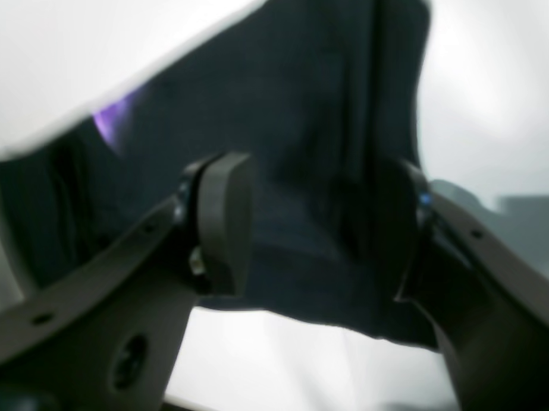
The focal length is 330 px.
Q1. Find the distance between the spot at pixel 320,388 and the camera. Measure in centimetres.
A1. It's about 24.5 centimetres away.

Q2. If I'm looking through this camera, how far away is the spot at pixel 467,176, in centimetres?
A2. The depth is 16.6 centimetres.

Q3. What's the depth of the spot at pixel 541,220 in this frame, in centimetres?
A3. The camera is 15.1 centimetres from the spot at pixel 541,220.

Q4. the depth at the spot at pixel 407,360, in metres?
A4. About 0.200 metres from the camera.

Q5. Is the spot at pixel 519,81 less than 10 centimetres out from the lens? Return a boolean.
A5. False

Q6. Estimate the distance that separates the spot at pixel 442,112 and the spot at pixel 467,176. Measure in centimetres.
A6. ~3.7 centimetres

